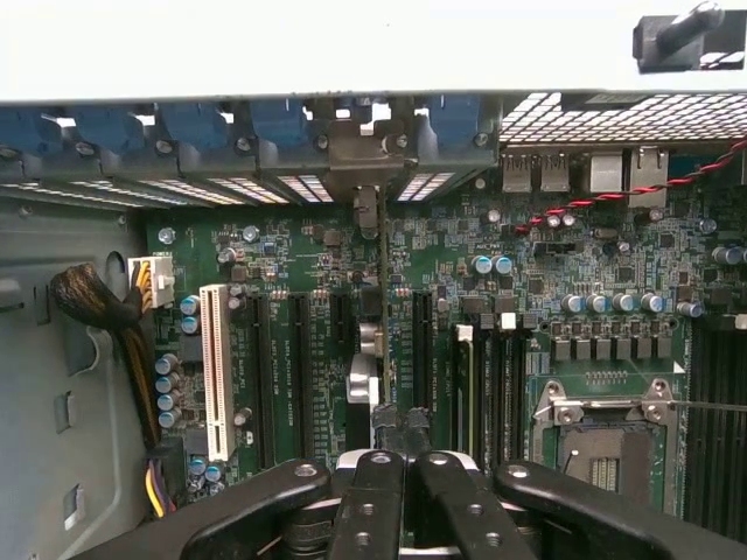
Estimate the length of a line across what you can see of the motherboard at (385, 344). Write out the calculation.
True span ~ 27.4 cm
Endpoints: (155, 344), (690, 344)
Apparent span = 690 - 155 = 535 px
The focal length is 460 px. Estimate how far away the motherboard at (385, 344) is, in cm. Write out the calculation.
Depth = focal length * true span / apparent span = 460 * 27.4 / 535 = 23.6 cm
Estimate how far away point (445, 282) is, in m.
0.23
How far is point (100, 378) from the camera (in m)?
0.20
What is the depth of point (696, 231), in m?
0.23
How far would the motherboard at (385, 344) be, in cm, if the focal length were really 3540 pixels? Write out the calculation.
Depth = focal length * true span / apparent span = 3540 * 27.4 / 535 = 181.3 cm
